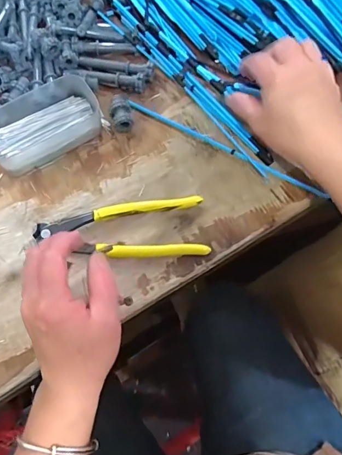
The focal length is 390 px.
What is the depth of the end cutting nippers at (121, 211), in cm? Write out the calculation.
Edge pixels: (40, 223), (190, 208)
Real size ~ 14.4 cm
Size in the image = sqrt((190 - 40)**2 + (223 - 208)**2) = 151 px
Depth = focal length * real size / size in the image = 390 * 14.4 / 151 = 37.2 cm
